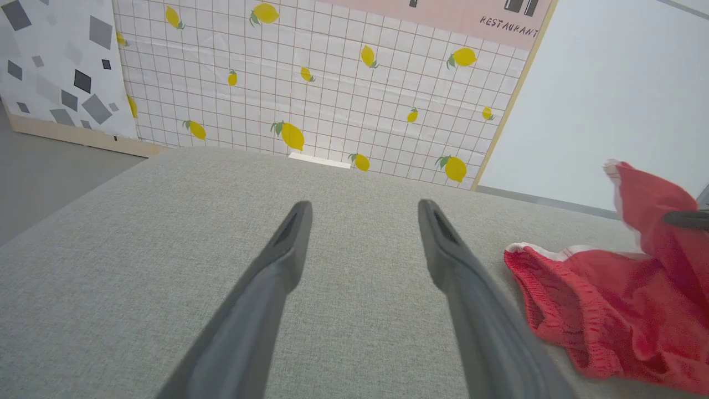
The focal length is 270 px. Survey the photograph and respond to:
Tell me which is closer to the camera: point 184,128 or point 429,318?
point 429,318

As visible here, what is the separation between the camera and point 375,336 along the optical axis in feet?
0.657

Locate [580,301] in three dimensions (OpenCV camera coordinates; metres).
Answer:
(0.176, 0.088, 0.201)

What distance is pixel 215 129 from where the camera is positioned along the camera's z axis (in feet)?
3.072

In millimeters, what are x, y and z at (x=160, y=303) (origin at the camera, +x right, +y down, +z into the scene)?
(-144, 86, 195)

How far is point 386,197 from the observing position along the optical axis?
37.8 centimetres

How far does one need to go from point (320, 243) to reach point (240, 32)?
777 millimetres

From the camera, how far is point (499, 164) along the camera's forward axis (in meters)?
1.095

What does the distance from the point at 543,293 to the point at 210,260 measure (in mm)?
294

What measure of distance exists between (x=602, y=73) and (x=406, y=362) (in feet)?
4.015

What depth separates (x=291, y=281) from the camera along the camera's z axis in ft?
0.269

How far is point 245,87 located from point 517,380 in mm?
958

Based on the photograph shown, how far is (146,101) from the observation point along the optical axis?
894 millimetres

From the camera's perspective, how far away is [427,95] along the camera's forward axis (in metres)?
0.836

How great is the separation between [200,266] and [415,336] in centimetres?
18.7

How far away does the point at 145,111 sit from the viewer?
91.5 cm

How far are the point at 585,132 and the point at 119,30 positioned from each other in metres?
1.649

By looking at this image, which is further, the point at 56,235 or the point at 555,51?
the point at 555,51

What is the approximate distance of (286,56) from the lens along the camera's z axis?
2.634ft

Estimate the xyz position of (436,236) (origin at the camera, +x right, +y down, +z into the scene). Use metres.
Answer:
(0.026, 0.015, 0.085)

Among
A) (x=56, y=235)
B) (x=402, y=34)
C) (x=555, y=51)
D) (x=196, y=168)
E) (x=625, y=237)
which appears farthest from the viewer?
(x=555, y=51)

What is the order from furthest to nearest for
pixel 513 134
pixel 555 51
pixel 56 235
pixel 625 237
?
pixel 513 134 > pixel 555 51 > pixel 625 237 > pixel 56 235
